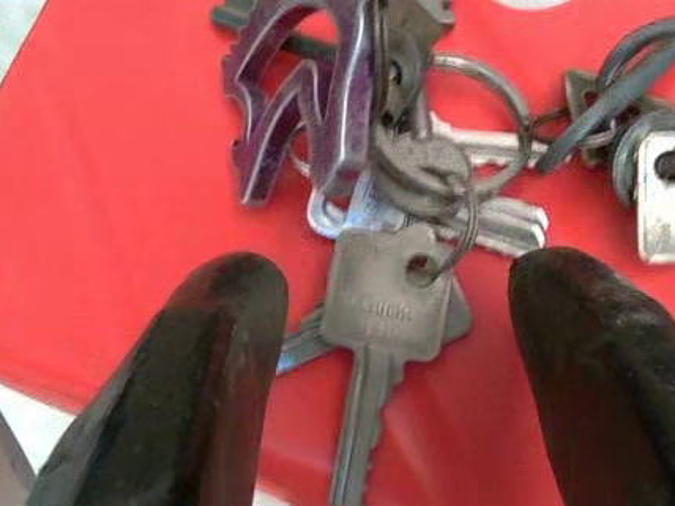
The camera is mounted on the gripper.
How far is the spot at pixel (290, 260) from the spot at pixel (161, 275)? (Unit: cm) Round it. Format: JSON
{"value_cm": 3}
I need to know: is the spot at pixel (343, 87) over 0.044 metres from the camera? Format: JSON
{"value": true}
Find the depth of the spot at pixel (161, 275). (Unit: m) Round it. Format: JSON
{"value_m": 0.14}
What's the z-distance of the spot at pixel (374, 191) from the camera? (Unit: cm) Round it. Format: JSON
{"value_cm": 12}
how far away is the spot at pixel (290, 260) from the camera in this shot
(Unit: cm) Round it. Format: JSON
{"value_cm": 13}
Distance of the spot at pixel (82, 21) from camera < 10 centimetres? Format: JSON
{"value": false}
